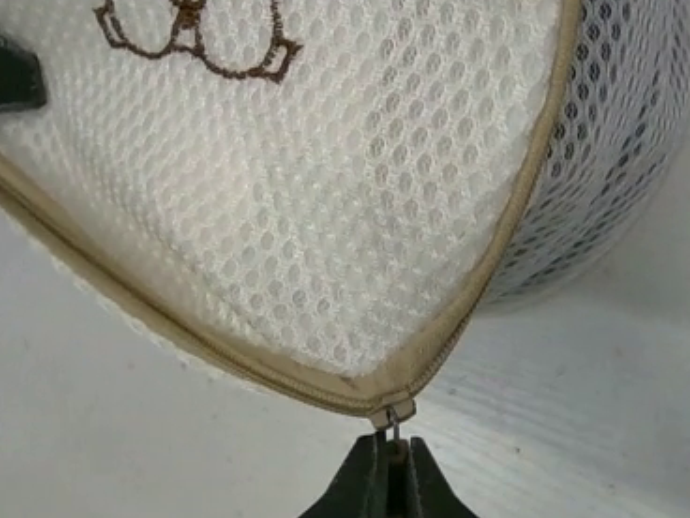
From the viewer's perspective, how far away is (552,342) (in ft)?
0.80

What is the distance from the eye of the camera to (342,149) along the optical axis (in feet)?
0.46

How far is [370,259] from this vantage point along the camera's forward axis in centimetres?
13.9

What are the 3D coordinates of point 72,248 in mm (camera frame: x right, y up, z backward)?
(-63, 2, -178)

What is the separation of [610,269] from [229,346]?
13.9 centimetres

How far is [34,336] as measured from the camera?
411mm

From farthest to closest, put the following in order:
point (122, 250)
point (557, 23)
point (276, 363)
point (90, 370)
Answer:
point (90, 370), point (122, 250), point (276, 363), point (557, 23)

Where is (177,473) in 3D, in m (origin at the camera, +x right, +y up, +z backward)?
(-0.078, -0.100, -0.341)

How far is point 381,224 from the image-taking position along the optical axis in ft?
0.45

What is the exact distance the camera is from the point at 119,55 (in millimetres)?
169

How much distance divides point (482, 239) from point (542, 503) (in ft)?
0.48

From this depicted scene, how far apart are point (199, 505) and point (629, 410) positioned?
7.83 inches

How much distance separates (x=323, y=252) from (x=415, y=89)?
3.5 cm

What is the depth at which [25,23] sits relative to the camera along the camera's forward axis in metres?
0.19

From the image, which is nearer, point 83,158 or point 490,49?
point 490,49

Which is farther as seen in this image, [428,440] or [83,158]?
[428,440]

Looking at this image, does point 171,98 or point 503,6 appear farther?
point 171,98

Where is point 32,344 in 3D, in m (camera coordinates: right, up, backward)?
(-0.170, -0.047, -0.412)

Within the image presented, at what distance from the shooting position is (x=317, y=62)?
0.461 ft

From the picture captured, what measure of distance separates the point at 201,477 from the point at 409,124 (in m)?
0.25

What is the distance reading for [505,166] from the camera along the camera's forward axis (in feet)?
0.41

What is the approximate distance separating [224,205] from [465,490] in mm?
154

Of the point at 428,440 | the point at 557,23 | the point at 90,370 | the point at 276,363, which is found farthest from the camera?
the point at 90,370
